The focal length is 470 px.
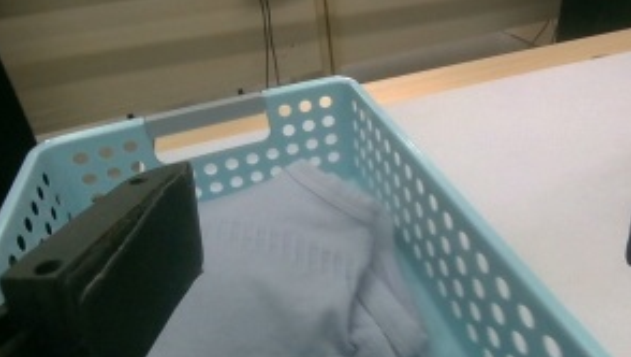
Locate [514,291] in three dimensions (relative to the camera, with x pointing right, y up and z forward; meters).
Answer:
(0.078, -0.044, 0.177)

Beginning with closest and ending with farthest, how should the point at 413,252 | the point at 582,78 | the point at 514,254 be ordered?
the point at 514,254
the point at 413,252
the point at 582,78

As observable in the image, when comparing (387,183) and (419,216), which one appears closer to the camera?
(419,216)

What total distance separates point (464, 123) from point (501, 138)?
40 millimetres

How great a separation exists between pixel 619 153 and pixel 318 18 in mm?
1261

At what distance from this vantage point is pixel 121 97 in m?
1.442

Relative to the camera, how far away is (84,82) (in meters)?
1.391

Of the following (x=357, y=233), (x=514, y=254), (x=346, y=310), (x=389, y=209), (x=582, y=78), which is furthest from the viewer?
(x=582, y=78)

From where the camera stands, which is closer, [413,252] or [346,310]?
[346,310]

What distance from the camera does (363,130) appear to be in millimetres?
320

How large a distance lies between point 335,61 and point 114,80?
68.8cm

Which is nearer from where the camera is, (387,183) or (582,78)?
(387,183)

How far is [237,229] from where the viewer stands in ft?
0.796

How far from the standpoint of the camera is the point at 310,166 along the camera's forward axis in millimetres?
280

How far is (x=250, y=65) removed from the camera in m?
1.500

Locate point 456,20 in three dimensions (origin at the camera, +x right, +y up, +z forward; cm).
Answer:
(51.8, 58.0, 163.6)

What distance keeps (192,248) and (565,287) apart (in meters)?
0.248

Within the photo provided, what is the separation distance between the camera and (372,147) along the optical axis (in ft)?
1.020

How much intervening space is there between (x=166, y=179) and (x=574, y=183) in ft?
1.099

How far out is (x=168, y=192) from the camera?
3.36 inches

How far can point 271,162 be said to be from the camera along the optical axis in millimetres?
353

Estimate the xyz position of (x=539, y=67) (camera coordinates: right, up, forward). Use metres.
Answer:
(0.281, 0.138, 0.548)

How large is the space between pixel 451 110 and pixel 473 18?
1391 mm
